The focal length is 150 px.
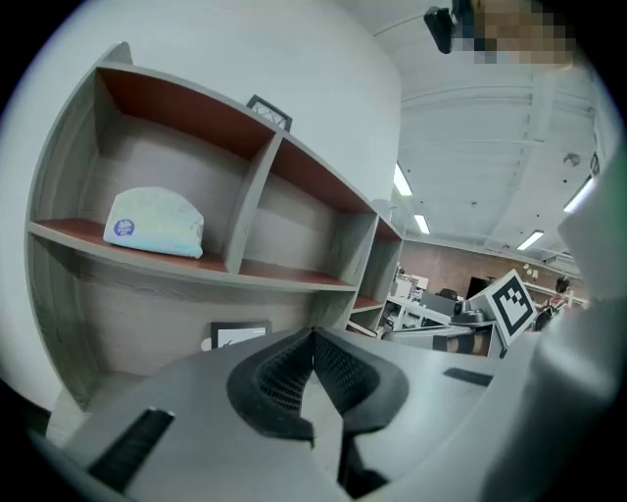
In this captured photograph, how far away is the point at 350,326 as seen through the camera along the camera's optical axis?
0.401 meters

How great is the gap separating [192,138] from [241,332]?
0.443 meters

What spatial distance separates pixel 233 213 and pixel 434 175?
2913 mm

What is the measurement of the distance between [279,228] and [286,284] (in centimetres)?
16.3

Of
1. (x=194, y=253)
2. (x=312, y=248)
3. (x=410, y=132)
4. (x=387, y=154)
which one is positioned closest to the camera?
(x=194, y=253)

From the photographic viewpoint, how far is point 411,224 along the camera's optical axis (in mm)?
3639

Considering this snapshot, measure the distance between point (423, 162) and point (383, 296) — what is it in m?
2.373

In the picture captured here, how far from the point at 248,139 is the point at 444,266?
5.220m

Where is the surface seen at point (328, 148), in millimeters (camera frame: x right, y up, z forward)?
(48, 311, 390)

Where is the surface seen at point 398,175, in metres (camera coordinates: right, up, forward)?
(1.149, 1.037, 1.698)

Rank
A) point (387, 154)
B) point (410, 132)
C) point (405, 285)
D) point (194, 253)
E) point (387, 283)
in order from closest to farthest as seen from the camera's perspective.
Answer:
point (194, 253) < point (387, 283) < point (387, 154) < point (410, 132) < point (405, 285)

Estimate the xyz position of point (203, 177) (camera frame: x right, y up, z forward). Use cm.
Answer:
(-20.5, 13.9, 22.4)

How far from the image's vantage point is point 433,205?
2.614 meters

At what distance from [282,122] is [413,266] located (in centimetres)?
498.8

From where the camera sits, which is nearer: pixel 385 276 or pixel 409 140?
pixel 385 276

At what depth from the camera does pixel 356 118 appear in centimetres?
44.1

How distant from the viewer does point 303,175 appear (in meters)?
0.289

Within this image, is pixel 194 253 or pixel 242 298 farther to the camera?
pixel 242 298

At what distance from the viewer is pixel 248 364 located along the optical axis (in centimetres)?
5.2

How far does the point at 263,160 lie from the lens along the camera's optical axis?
0.178 meters

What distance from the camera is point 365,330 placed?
38.6cm

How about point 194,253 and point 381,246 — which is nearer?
point 194,253

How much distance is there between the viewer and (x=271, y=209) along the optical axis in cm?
32.6
